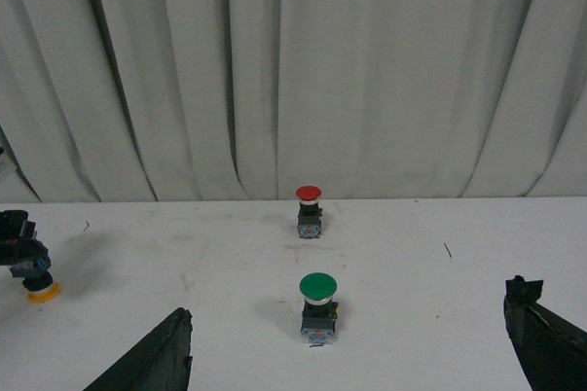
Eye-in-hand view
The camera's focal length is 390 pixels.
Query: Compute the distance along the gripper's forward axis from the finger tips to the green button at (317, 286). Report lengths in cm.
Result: 23.4 centimeters
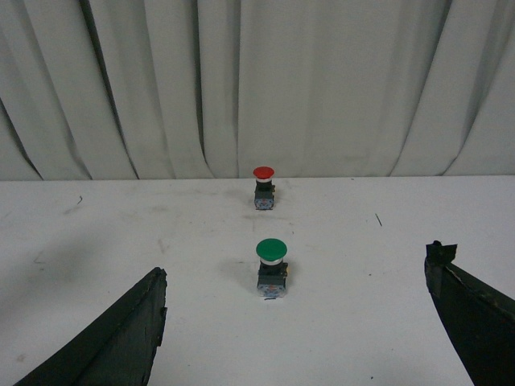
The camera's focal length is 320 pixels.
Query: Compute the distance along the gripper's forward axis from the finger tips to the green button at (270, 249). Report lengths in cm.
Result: 23.4 centimeters
